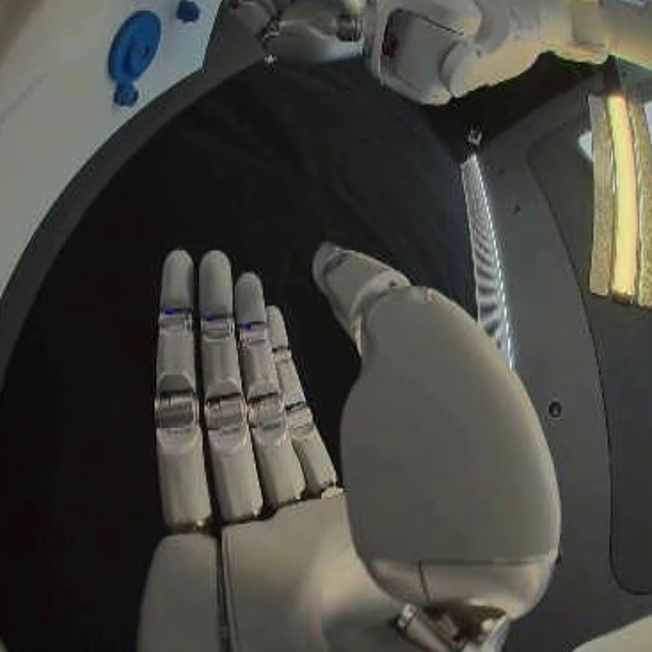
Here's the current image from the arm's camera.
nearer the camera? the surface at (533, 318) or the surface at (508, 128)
The surface at (533, 318)

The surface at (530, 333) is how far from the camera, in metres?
Approximately 1.27 m

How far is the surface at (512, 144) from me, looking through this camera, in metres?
Approximately 1.72 m

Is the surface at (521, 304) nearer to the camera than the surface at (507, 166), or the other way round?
The surface at (521, 304)

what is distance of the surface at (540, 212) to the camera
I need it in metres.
Approximately 1.39 m

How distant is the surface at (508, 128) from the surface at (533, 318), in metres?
Approximately 1.80 m

